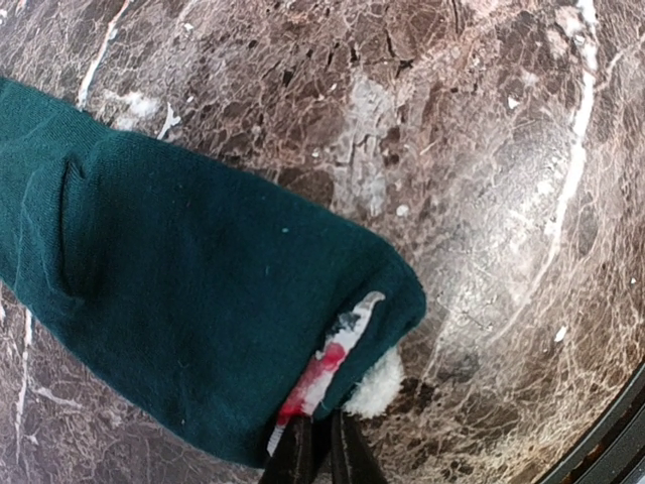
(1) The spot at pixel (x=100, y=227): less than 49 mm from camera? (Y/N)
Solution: N.
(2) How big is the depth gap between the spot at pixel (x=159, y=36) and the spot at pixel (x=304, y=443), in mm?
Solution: 25 mm.
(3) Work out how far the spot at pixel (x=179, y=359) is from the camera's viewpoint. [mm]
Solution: 94 mm.
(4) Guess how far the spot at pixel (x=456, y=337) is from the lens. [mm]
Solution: 90 mm.
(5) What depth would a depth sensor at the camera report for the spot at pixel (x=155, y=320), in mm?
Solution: 94 mm.
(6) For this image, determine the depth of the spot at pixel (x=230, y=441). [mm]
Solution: 94 mm.
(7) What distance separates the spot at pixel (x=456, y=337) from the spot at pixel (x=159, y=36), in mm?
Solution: 137 mm.
